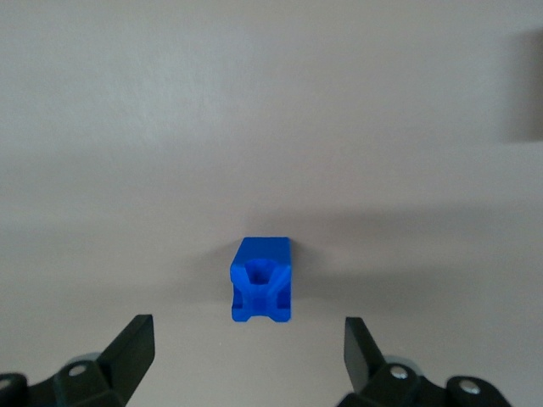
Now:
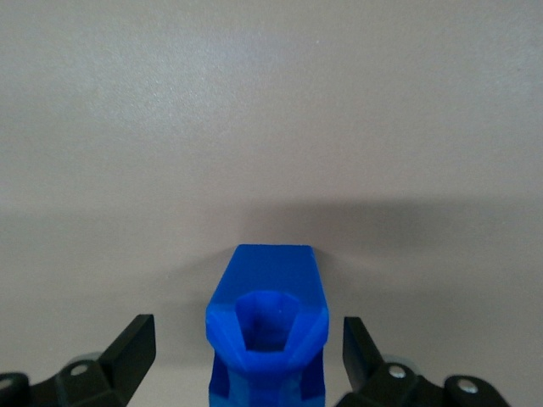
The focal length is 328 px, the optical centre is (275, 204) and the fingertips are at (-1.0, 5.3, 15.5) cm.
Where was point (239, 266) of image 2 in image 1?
[245, 251]
